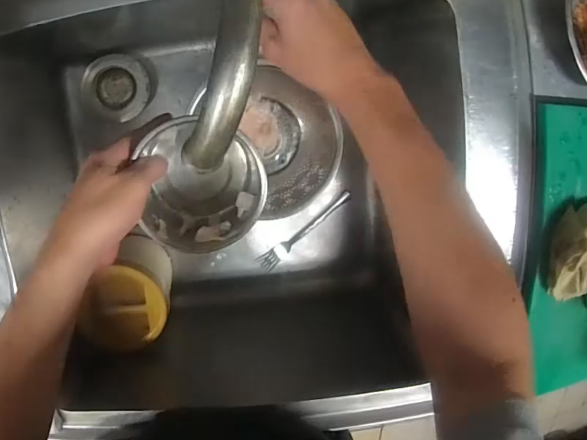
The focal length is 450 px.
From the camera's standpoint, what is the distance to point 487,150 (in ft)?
1.582

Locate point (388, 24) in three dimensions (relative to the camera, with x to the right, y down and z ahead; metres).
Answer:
(0.147, -0.263, 0.571)

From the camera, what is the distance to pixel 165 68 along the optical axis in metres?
0.660

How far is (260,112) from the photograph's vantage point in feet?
2.165

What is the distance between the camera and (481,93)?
1.511 ft

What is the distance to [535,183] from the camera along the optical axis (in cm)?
48.0

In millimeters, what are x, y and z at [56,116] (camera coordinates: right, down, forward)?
(-355, -170, 611)

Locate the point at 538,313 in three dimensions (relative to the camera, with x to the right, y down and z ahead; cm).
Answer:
(31.9, 10.2, 49.7)

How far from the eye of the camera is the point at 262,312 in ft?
2.833

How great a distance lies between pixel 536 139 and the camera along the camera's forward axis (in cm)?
46.6

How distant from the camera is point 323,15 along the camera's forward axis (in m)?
0.341

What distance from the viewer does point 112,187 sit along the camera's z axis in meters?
0.328

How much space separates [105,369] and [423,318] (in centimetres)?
51.4
